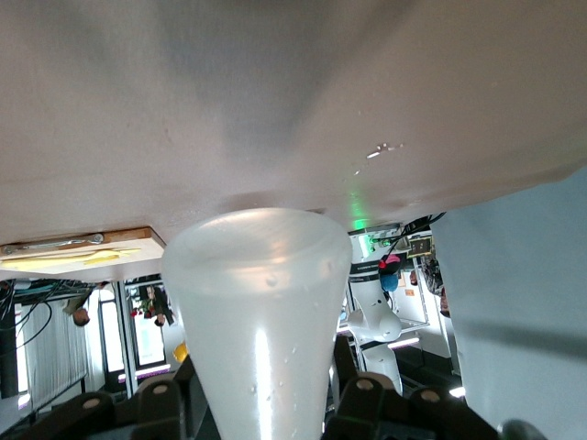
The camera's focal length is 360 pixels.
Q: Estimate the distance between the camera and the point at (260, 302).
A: 104 mm
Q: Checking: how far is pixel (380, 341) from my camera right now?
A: 1283 mm
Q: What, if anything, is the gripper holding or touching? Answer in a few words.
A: A translucent white plastic cup
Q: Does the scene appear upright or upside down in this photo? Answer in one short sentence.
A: The scene appears upside down.
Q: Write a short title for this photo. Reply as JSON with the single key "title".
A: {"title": "A robot's view of a tabletop, with a white robot arm in the background"}
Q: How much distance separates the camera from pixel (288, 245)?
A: 115 mm
